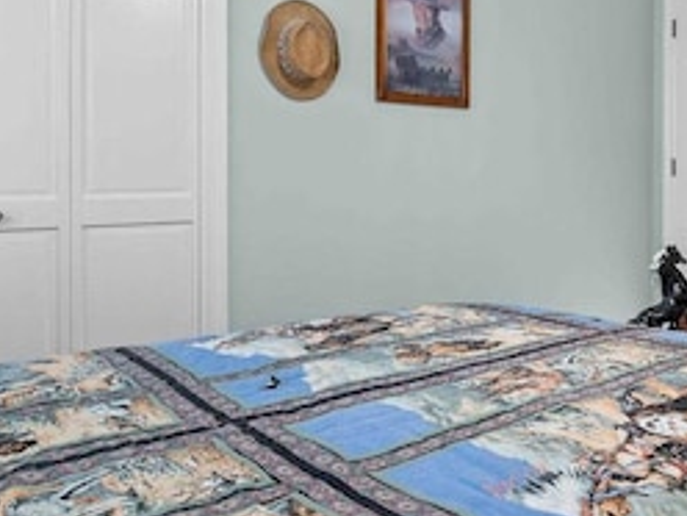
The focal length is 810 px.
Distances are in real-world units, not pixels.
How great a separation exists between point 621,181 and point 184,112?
2451 mm

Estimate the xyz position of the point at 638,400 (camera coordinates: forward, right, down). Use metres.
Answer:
(1.40, 0.53, 0.26)

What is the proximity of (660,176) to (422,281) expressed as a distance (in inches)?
68.1

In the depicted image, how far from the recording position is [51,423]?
152 cm

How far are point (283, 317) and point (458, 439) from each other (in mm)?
2190

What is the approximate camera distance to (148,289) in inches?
126

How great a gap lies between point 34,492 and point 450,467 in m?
0.54

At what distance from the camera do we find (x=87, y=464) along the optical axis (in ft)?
4.31

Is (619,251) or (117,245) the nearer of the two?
(117,245)

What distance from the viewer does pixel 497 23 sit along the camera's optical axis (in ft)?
12.6

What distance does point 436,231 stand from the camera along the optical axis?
3762 mm

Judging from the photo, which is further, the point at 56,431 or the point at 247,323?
the point at 247,323

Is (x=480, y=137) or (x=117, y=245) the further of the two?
(x=480, y=137)

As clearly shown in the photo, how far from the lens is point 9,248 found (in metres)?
2.97

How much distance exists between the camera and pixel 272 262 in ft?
11.1

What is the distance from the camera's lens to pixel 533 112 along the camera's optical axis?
4.00 m

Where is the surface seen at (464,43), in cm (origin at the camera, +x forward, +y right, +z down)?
(373, 57, -102)

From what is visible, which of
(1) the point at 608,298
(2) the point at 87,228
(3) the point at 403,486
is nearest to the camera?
(3) the point at 403,486

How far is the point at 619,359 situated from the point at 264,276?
6.26 feet

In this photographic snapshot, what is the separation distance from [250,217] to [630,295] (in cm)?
233

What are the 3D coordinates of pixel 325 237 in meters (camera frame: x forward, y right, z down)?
(3.49, -0.05, -0.10)

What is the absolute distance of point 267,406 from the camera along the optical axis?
5.06ft

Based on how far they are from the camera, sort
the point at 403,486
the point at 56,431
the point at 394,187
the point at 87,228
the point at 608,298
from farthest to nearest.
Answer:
the point at 608,298, the point at 394,187, the point at 87,228, the point at 56,431, the point at 403,486
